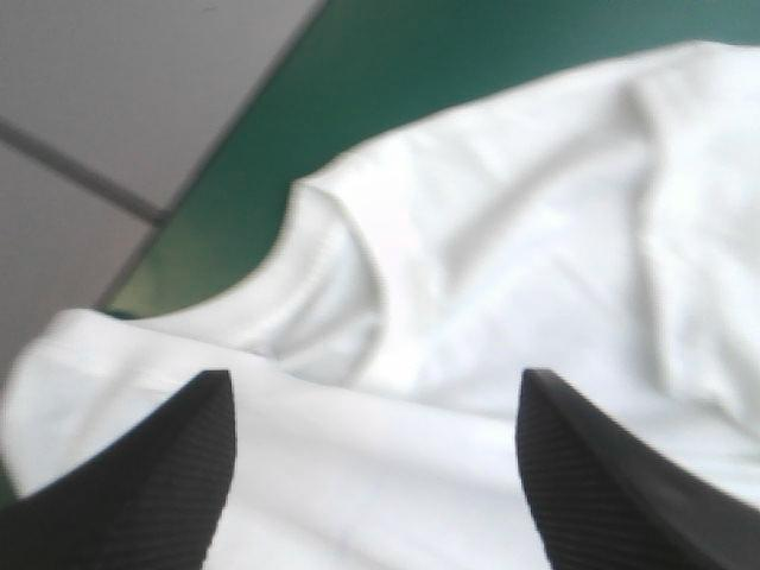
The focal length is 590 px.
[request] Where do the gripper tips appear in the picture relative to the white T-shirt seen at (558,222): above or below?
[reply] below
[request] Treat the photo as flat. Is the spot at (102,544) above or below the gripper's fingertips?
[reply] below
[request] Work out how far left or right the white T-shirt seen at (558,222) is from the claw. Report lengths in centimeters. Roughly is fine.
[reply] right by 9 cm
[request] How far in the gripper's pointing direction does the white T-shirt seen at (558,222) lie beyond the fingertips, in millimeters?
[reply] 182 mm
